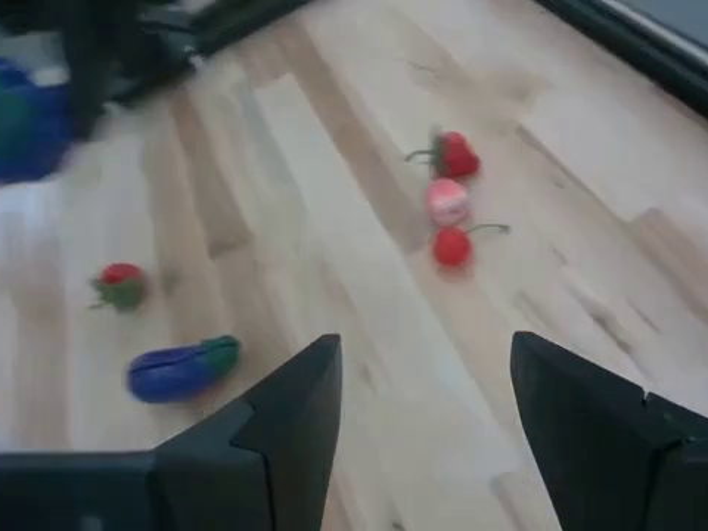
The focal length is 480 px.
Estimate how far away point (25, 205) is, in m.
0.488
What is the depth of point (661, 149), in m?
0.320
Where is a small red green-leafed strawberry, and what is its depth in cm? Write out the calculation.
Position in the image: (120, 285)
Edge pixels: (118, 263), (118, 310)
Span in the image = 310 - 263 = 47 px
Real span ≈ 3.6 cm
Distance = focal length · real span / span in the image = 480 · 3.6 / 47 = 36.8 cm
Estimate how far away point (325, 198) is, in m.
0.379
